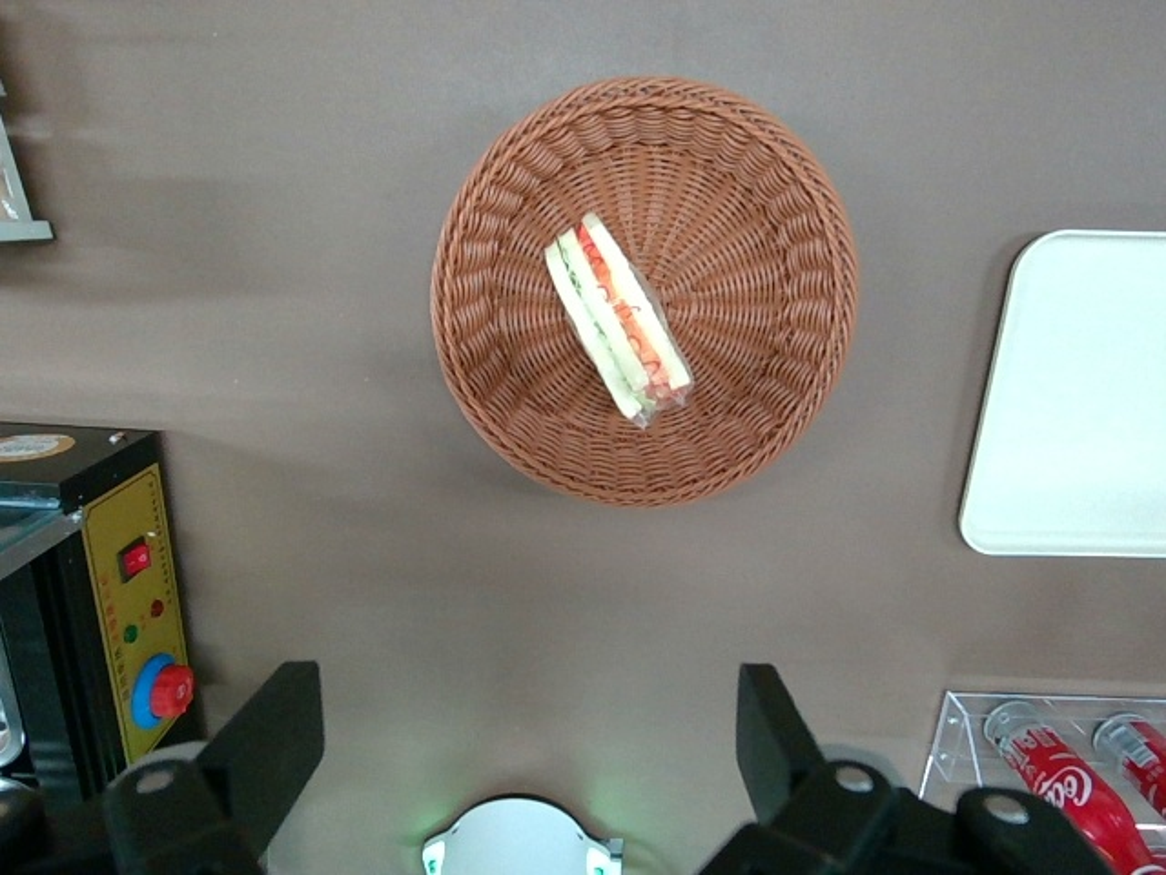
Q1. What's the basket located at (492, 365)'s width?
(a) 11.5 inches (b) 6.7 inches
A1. (a)

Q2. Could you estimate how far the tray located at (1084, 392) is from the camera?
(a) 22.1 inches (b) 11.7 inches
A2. (a)

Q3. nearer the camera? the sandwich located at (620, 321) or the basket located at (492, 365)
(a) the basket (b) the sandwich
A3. (b)

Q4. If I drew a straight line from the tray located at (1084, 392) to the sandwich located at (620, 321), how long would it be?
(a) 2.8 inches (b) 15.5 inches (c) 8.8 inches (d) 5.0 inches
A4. (b)

